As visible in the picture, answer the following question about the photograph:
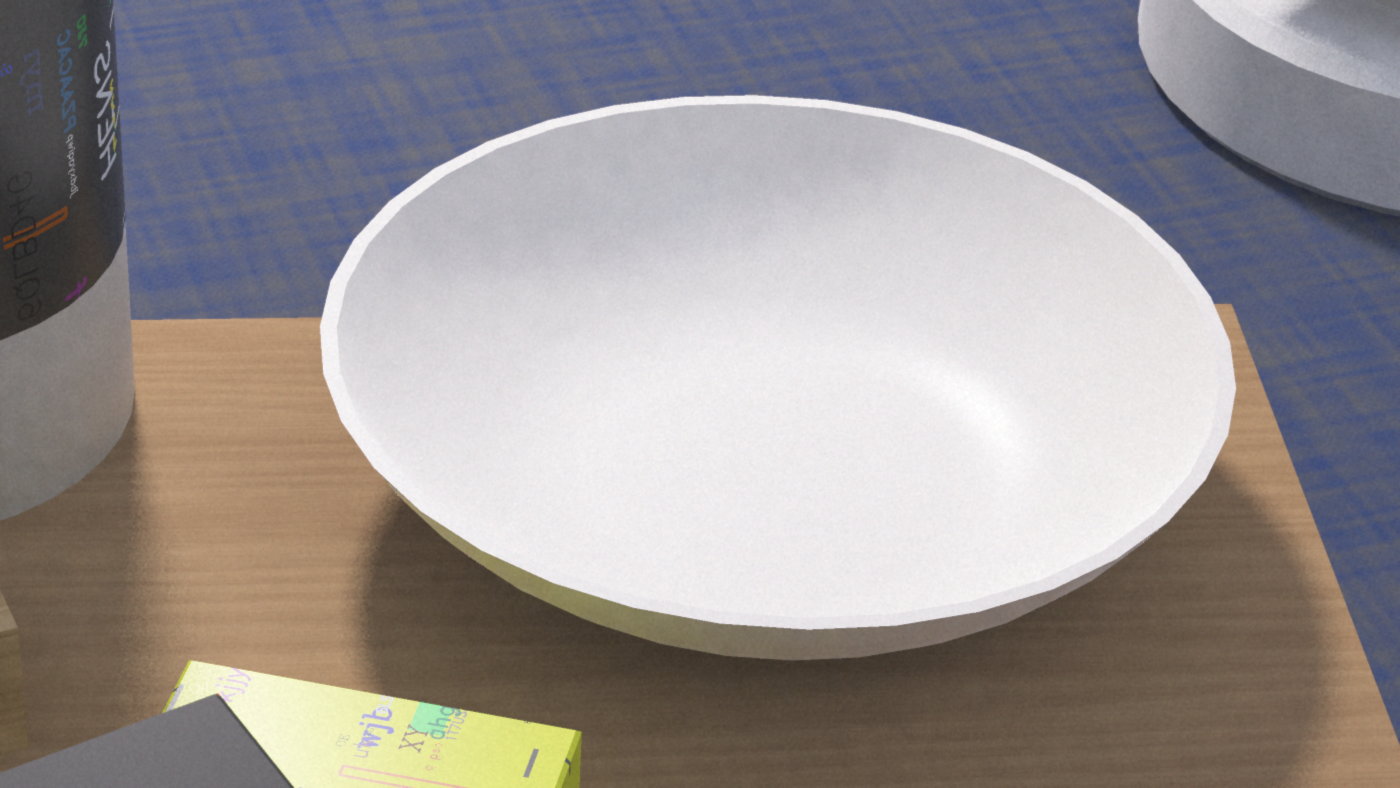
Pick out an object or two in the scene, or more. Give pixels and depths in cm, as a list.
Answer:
- bowl [776, 372]: 69.1 cm

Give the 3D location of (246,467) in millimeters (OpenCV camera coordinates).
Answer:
(-86, 14, 665)

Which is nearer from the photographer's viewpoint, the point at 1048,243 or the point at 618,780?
the point at 618,780

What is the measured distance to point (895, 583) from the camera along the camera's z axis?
2.099 feet

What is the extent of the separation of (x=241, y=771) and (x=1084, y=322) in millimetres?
340

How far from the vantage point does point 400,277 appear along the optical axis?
66.7 cm

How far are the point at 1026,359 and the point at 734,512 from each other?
0.071 metres

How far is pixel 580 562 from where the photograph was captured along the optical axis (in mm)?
640

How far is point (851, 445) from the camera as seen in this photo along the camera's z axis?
2.208 feet

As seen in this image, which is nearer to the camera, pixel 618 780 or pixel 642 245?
pixel 618 780

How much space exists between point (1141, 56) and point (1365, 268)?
9.3 centimetres

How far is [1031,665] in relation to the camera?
0.629 metres

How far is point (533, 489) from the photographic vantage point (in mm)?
657

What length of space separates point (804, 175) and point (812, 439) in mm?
64

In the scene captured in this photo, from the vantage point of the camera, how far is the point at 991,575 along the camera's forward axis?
0.639m

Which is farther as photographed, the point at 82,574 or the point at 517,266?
the point at 517,266

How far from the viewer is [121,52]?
30.92 inches

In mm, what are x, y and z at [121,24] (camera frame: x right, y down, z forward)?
(-132, -84, 795)
